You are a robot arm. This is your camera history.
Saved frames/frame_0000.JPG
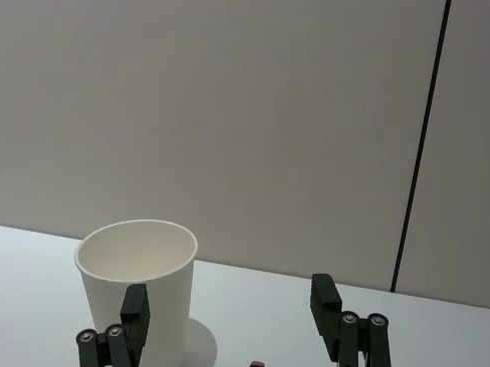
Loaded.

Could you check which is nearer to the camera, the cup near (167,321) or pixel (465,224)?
the cup near (167,321)
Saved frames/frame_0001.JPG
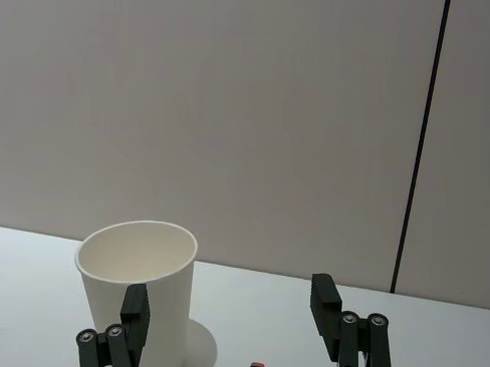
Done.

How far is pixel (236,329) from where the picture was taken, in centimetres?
approx. 37 cm
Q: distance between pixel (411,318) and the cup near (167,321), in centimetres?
approx. 25 cm
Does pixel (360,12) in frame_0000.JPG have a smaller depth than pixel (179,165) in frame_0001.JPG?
yep
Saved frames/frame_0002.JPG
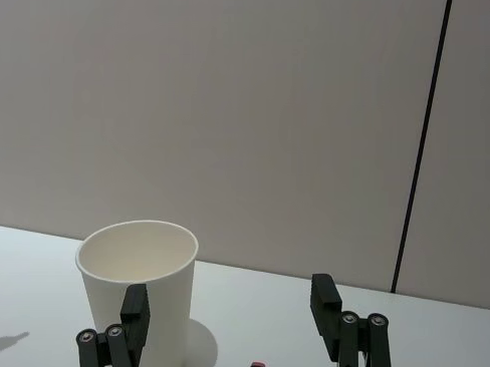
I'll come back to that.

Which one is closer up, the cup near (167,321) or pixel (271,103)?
the cup near (167,321)
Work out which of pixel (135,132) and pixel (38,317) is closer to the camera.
pixel (38,317)
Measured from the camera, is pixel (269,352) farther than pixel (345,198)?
nope
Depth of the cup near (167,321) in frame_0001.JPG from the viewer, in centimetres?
approx. 27 cm
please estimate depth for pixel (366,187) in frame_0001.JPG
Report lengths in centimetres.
approx. 39 cm
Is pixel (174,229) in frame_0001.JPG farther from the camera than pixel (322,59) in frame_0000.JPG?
nope
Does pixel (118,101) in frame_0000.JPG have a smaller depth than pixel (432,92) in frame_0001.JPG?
nope
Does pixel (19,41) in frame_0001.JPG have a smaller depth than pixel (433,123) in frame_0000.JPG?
nope
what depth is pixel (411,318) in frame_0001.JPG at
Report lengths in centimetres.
approx. 39 cm
